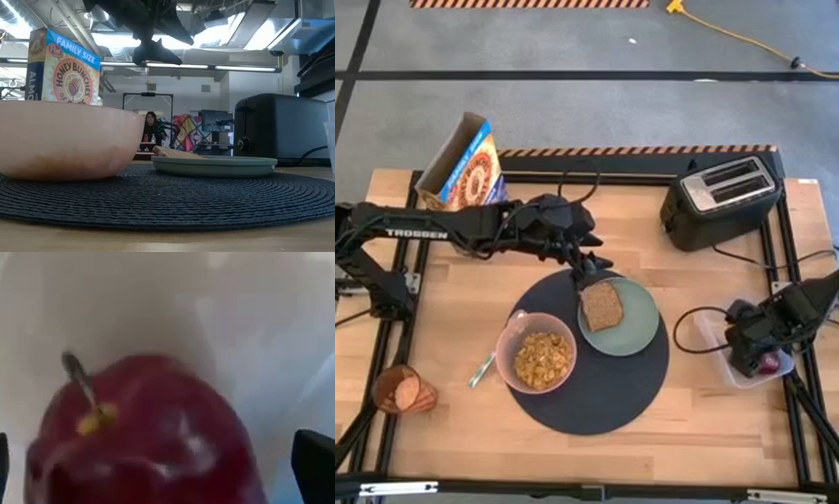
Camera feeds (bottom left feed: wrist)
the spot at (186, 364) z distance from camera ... 6 in
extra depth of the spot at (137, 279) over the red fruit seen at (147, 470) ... 2 in
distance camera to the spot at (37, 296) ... 6 in
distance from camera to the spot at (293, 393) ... 6 in
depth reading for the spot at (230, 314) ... 6 in
